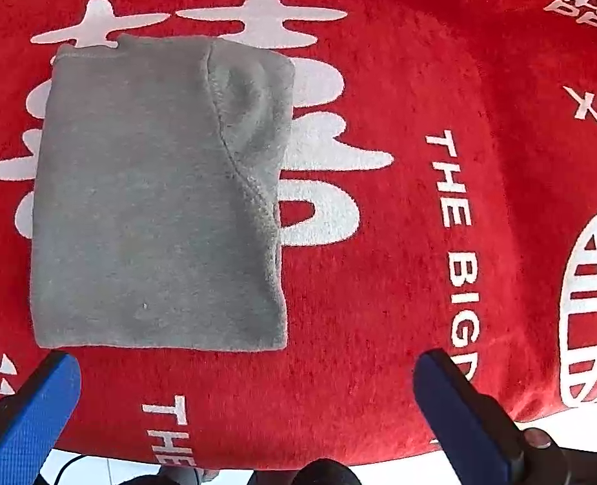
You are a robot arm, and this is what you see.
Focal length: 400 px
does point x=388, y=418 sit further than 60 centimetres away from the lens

No

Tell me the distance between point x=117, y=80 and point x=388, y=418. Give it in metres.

Approx. 0.386 metres

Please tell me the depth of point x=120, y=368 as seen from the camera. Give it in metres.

Approx. 0.306 metres

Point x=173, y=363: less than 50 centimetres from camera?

Yes

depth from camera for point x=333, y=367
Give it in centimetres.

Approx. 32.2 centimetres

